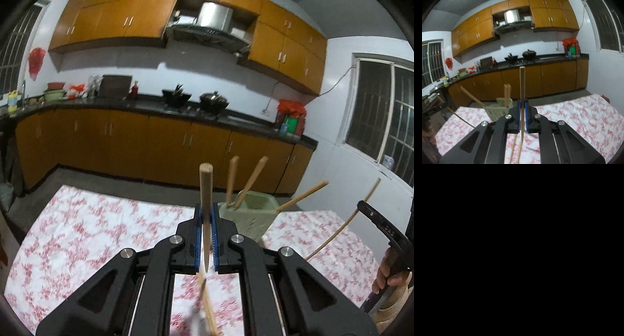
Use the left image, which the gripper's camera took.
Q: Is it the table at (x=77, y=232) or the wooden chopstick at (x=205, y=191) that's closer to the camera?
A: The wooden chopstick is closest.
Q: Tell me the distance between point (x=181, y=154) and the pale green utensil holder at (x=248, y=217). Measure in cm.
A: Roughly 124 cm.
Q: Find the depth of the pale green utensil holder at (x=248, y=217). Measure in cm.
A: The depth is 30 cm.
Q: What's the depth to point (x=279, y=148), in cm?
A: I'd say 161 cm.
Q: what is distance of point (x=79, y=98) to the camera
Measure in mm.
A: Point (x=79, y=98) sits about 1309 mm away.
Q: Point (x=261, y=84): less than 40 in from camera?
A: no
